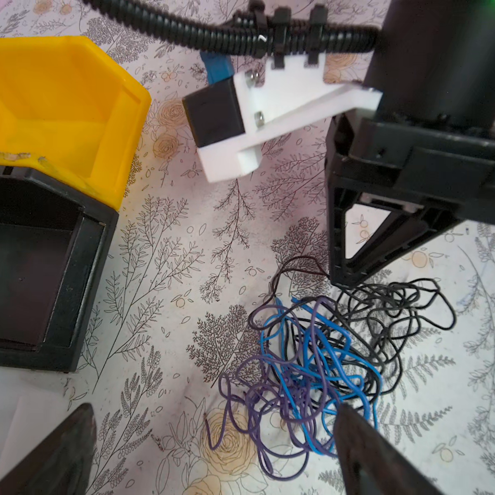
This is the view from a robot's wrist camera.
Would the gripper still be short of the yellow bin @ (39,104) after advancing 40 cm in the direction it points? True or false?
False.
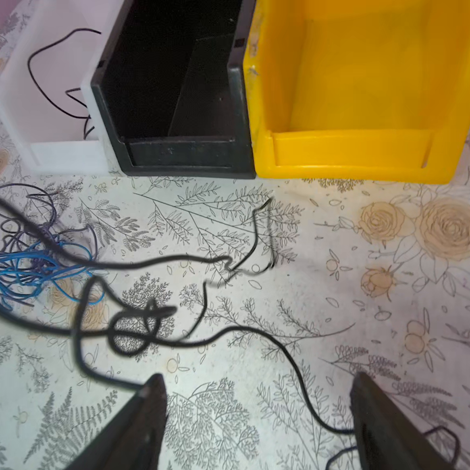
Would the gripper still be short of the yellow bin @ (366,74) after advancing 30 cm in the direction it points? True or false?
False.
